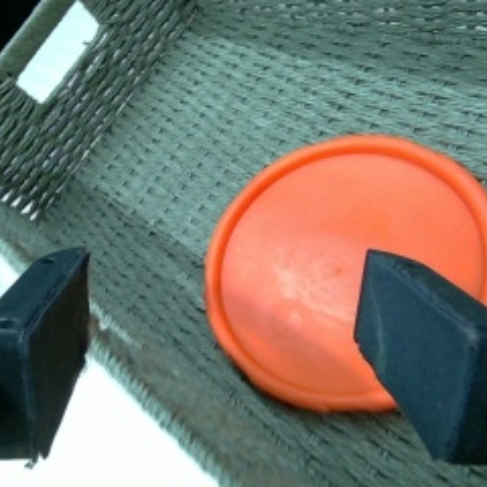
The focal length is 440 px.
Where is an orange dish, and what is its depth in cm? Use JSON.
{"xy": [348, 264], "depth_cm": 22.9}
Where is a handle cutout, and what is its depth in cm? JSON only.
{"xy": [55, 51], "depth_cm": 52.8}
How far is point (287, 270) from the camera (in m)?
0.24
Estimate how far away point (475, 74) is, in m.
0.25
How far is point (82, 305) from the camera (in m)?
0.09
